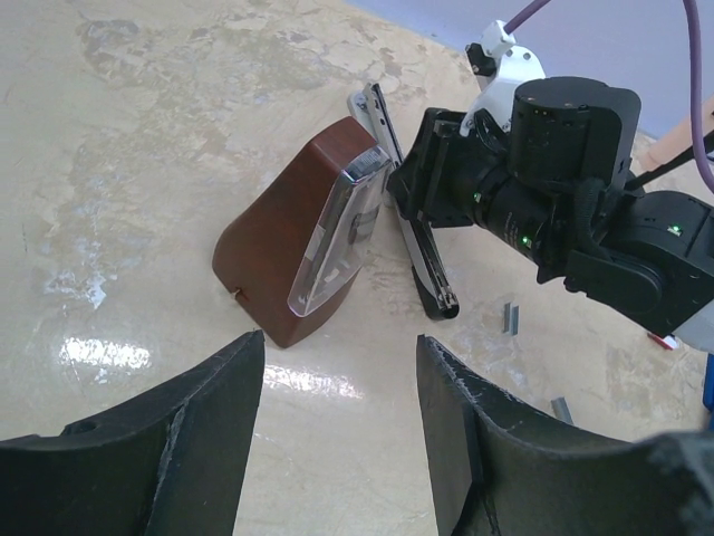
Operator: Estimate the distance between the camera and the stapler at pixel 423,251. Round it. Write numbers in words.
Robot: Forty-five centimetres
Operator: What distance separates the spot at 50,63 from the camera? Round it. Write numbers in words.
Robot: Thirty-nine centimetres
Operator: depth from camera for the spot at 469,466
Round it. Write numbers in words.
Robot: Eight centimetres
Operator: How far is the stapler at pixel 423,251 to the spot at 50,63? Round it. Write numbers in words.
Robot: Thirty-nine centimetres
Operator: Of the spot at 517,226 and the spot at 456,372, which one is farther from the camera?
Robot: The spot at 517,226
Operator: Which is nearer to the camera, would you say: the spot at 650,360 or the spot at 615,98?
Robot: The spot at 615,98
